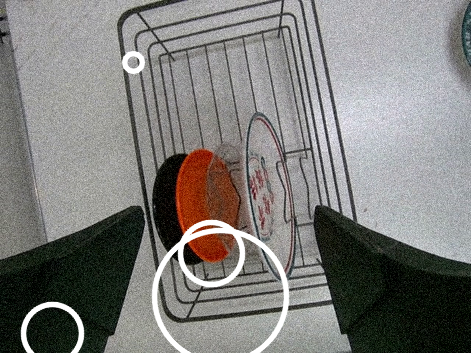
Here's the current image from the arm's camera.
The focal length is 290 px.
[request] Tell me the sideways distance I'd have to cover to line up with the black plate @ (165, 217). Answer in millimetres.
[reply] left 77
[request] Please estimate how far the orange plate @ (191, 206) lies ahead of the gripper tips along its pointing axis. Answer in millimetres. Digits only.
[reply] 116
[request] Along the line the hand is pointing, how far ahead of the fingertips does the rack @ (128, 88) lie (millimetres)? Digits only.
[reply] 253
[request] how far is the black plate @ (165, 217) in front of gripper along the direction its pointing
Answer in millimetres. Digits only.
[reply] 96
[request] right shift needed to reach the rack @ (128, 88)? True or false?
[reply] false
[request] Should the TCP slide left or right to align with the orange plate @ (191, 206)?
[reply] left
